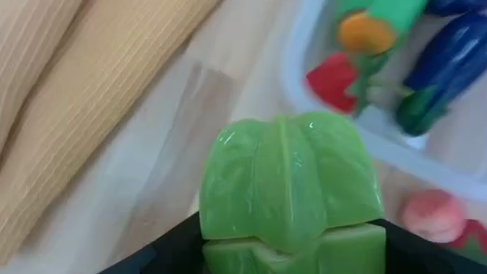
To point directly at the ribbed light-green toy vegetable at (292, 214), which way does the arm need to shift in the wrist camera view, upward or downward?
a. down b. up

b

